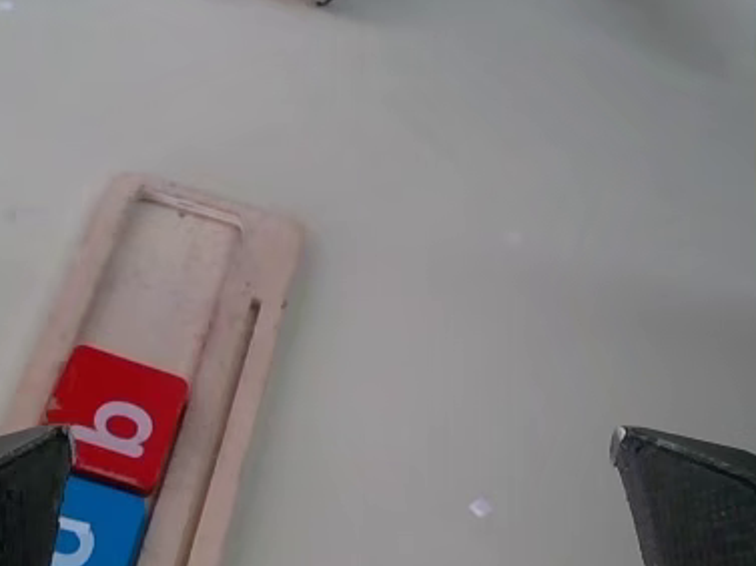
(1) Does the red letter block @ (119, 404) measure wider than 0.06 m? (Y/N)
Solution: N
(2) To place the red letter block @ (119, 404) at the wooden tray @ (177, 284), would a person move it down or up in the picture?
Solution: up
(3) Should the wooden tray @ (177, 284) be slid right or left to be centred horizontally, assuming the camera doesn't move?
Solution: right
